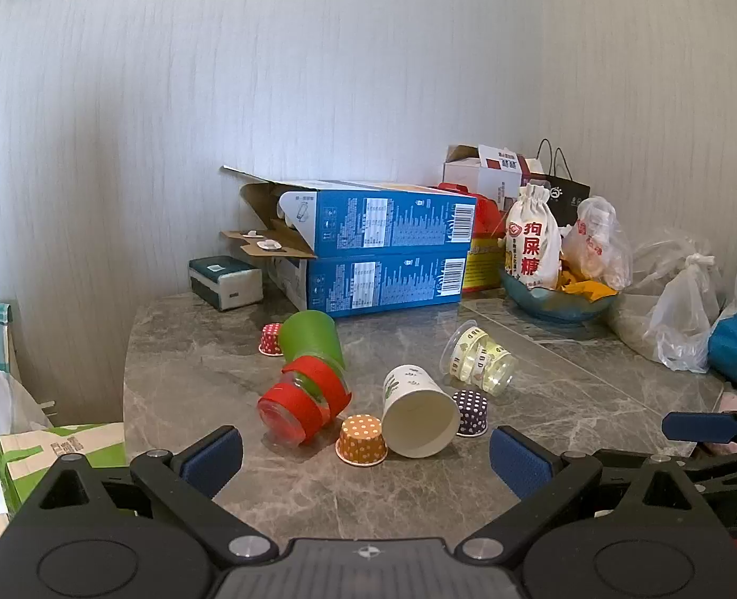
[INFO] the white paper cup at (418,409) depth value (centimetres): 33.0
[INFO] the spot at pixel (559,88) depth value (centimetres): 101.1
[INFO] the spot at pixel (51,496) depth value (centimetres): 5.9
[INFO] the spot at pixel (647,584) depth value (centimetres): 3.7
[INFO] the spot at pixel (209,426) depth value (centimetres): 36.2
[INFO] the spot at pixel (166,497) depth value (centimetres): 6.7
